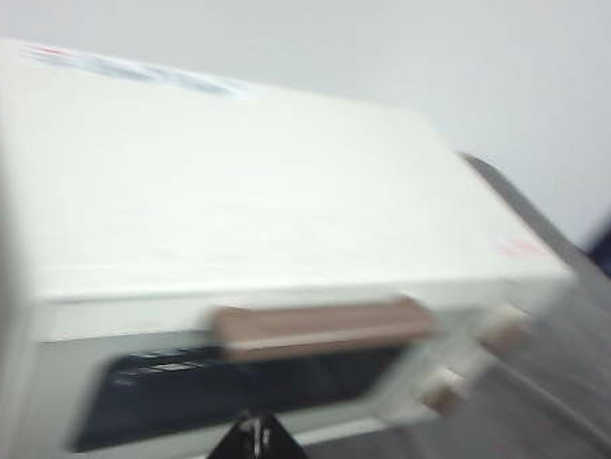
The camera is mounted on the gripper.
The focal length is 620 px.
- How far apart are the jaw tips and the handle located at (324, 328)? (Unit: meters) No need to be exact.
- The handle located at (324, 328) is 0.18 m away.
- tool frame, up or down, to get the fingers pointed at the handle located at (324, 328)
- Shift down.
